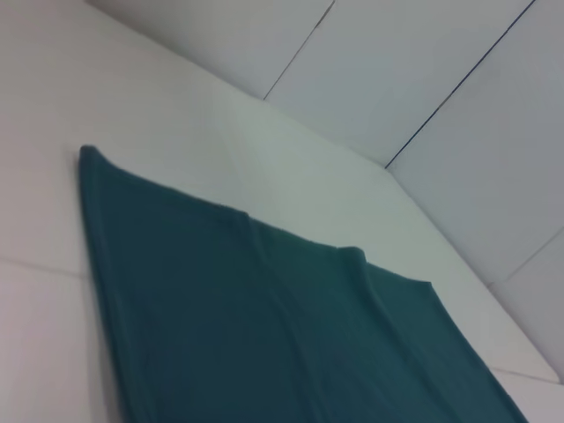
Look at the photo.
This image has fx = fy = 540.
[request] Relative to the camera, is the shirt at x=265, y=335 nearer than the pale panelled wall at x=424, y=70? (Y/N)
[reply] Y.
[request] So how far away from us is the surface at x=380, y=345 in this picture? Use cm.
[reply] Approximately 55.4 centimeters.
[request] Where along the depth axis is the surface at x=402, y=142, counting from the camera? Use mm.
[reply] Approximately 1241 millimeters.
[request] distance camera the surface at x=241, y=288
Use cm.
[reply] Approximately 47.0 centimeters.
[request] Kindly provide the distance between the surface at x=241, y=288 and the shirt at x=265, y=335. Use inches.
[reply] Approximately 2.0 inches.
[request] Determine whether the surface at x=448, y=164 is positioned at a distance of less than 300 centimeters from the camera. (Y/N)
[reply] Y.
